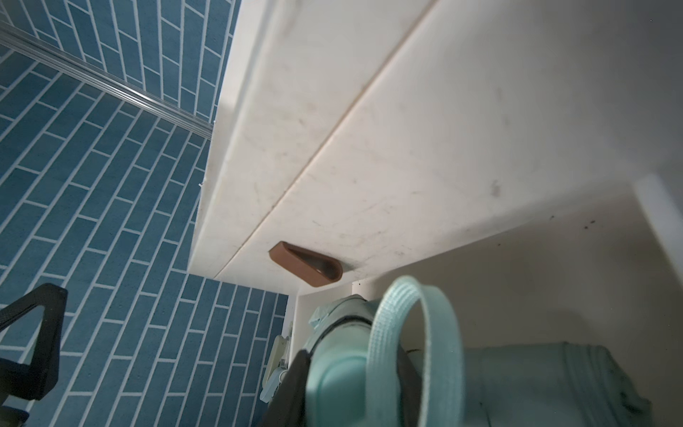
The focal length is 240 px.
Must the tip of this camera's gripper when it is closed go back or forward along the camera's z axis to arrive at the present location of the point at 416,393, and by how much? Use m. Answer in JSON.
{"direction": "back", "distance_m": 0.025}

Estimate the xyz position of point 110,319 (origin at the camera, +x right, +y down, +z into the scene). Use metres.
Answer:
(-0.510, 0.198, 0.521)

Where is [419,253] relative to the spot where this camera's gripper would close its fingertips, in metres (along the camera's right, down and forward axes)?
(0.036, -0.036, 0.021)

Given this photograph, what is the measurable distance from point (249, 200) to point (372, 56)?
0.203 feet

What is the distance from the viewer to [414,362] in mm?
138

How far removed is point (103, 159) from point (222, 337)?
51.0 cm

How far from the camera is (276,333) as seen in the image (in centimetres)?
70.9

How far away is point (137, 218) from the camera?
1.953 feet

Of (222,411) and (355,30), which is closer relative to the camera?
(355,30)

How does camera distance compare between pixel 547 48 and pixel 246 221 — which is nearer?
pixel 547 48

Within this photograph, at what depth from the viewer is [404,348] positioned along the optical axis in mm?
196

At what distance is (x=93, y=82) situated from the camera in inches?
24.03

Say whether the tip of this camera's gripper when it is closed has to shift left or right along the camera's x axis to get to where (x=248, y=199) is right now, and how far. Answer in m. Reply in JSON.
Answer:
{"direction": "left", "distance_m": 0.035}

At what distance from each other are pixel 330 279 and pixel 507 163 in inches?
3.61

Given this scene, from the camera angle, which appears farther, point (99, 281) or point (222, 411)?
point (222, 411)

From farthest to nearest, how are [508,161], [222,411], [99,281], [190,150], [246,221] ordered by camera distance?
[190,150], [222,411], [99,281], [246,221], [508,161]

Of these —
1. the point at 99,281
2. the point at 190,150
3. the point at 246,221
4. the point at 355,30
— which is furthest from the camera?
the point at 190,150

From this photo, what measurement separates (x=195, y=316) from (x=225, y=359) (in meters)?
0.128

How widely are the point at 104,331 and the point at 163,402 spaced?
19.3 cm

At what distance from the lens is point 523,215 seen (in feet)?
0.272

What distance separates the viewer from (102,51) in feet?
1.878

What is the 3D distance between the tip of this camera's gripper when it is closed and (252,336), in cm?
67.9

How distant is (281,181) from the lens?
0.250 ft

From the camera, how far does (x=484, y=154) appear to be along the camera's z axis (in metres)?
0.062

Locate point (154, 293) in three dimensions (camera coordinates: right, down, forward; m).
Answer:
(-0.457, 0.162, 0.576)

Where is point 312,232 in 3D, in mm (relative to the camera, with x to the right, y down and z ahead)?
(-14, 5, 106)

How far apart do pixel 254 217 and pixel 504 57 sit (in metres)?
0.091
